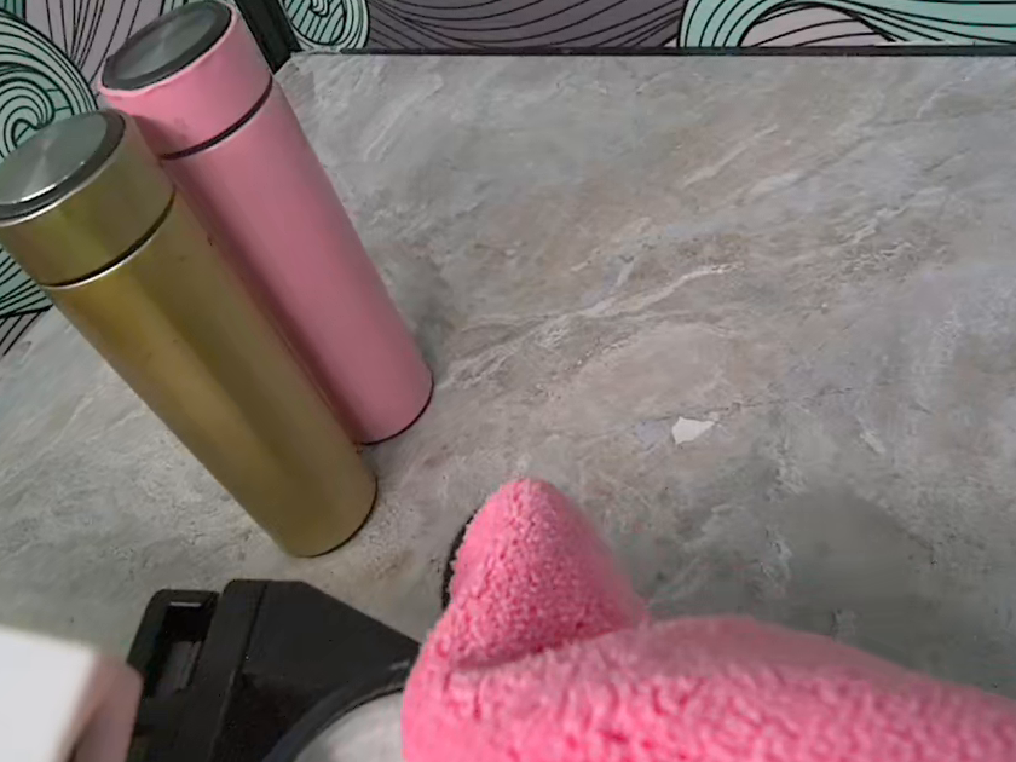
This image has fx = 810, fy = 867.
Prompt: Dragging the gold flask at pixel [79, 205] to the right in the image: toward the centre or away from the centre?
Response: toward the centre

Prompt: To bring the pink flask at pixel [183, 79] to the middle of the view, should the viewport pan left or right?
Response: left

